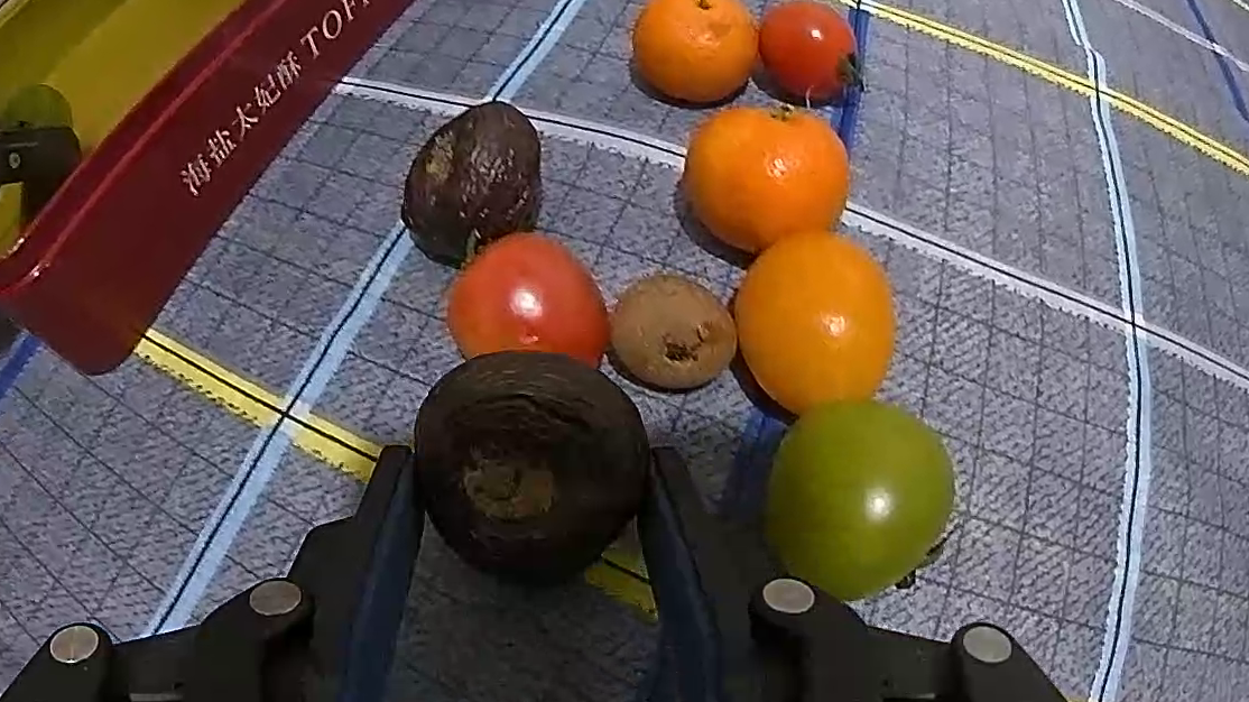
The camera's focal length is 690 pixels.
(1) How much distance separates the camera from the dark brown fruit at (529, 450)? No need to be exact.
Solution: 10 cm
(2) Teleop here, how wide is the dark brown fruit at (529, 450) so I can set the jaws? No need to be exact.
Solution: 4 cm
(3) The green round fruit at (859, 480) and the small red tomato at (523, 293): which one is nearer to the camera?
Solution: the green round fruit
